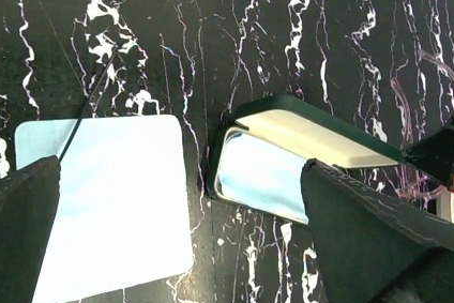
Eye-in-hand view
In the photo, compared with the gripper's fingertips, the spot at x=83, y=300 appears lower.
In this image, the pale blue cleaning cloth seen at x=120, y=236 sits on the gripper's left.
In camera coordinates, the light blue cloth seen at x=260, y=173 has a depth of 397 millimetres.
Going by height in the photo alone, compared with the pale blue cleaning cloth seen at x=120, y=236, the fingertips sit higher.
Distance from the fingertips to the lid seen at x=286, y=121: 220 millimetres.
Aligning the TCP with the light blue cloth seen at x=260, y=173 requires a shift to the right.
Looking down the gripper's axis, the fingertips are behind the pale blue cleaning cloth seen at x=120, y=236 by 59 millimetres.
